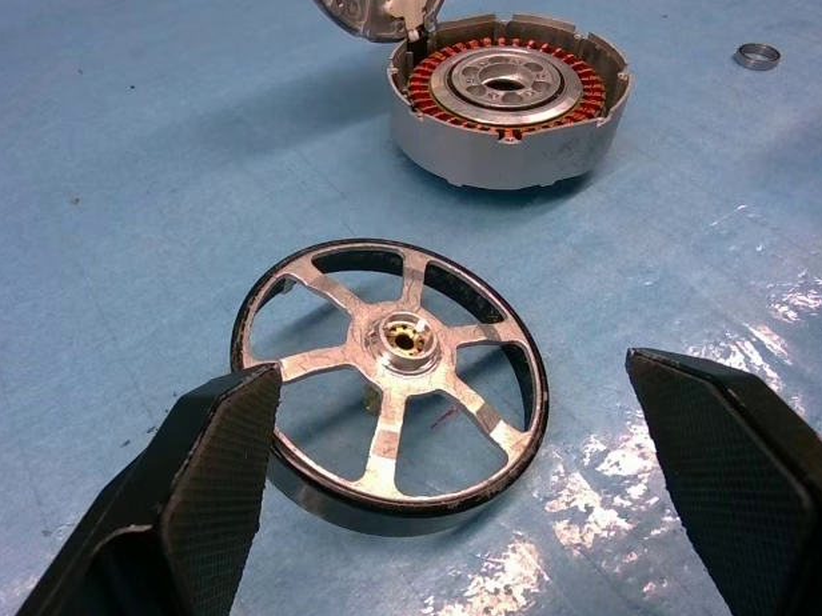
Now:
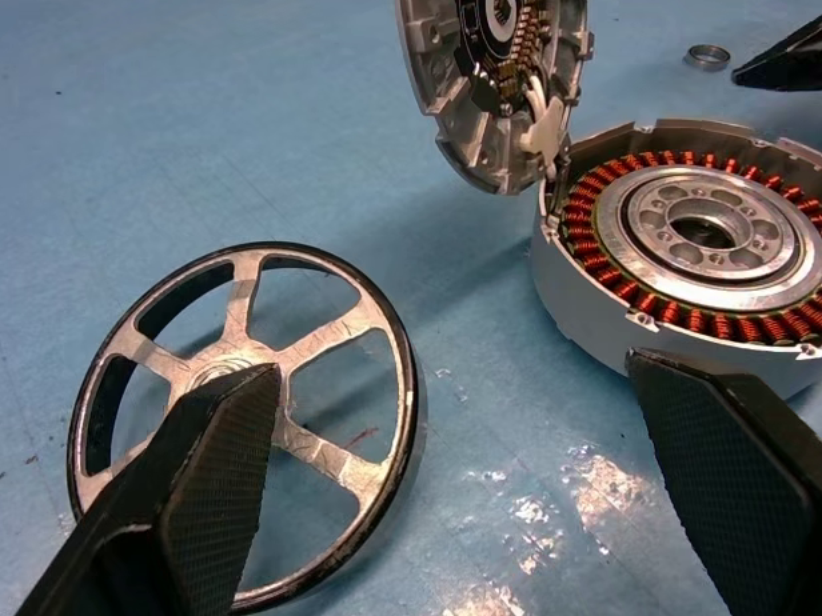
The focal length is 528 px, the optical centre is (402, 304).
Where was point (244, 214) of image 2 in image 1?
[321, 203]
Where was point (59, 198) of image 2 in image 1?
[145, 188]
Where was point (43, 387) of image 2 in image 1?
[152, 364]
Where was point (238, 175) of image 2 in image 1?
[311, 166]
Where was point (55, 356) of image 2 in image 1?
[160, 337]
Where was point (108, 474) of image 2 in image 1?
hidden
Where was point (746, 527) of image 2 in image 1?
on the gripper
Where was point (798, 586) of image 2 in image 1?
on the gripper
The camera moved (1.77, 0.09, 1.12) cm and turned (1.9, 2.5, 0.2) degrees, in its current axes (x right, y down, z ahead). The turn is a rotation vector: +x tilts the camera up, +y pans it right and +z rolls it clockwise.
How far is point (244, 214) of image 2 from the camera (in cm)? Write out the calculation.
In image 1: (321, 203)
Lens distortion: small
Corrected for the turn = (321, 203) rotated by (-1.9, -2.5, -0.2) degrees = (297, 221)
Parallax in x = 297 − 244 = 53 px
Pixels from centre = 297 − 402 = -105 px
Depth = (focal length × move right − pixels from centre × move ahead) / parallax = (528 × 1.77 − (-105) × 1.12) / 53 = (934.56 − (-117.6)) / 53 = 1052.16 / 53 = 19.9 cm
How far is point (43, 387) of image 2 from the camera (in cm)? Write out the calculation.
In image 1: (152, 364)
Lens distortion: small
Corrected for the turn = (152, 364) rotated by (-1.9, -2.5, -0.2) degrees = (122, 384)
Parallax in x = 122 − 43 = 79 px
Pixels from centre = 122 − 402 = -280 px
Depth = (focal length × move right − pixels from centre × move ahead) / parallax = (528 × 1.77 − (-280) × 1.12) / 79 = (934.56 − (-313.6)) / 79 = 1248.16 / 79 = 15.8 cm
